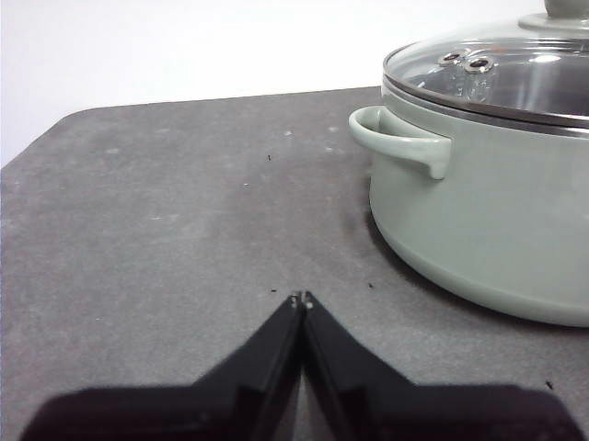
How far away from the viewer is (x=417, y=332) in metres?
0.27

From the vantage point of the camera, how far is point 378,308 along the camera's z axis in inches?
11.24

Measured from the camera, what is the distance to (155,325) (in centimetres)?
28.4

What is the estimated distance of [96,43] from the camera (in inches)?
27.08

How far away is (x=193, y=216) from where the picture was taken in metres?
0.40

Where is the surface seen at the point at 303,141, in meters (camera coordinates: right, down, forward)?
(0.003, -0.107, 0.554)

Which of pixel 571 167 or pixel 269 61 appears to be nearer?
pixel 571 167

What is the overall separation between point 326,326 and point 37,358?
24.3 centimetres

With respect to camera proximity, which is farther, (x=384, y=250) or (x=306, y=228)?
(x=306, y=228)

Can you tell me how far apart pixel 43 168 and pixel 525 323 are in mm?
542

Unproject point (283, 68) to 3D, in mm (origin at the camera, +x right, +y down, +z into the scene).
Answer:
(-31, -271, 742)

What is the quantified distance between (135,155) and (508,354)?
47.6 centimetres

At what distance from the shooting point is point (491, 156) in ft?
0.71

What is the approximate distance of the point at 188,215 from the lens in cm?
40.6

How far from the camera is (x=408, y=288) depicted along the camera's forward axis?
0.983 ft

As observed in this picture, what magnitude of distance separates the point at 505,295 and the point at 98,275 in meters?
0.29
